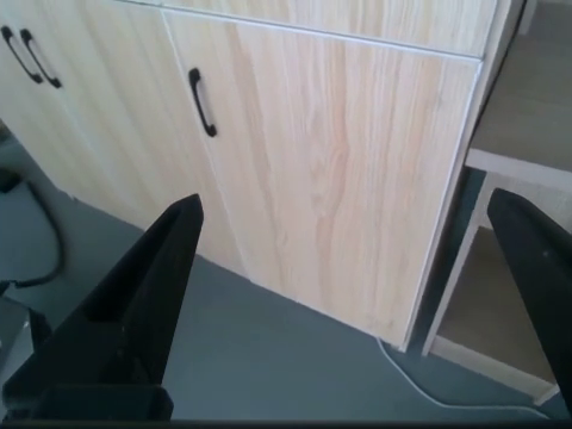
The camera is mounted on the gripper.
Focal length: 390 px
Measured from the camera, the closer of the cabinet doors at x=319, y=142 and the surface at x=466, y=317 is the cabinet doors at x=319, y=142.
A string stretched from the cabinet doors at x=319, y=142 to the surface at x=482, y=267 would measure 622 mm.
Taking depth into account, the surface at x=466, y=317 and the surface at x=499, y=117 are 550 mm apart.
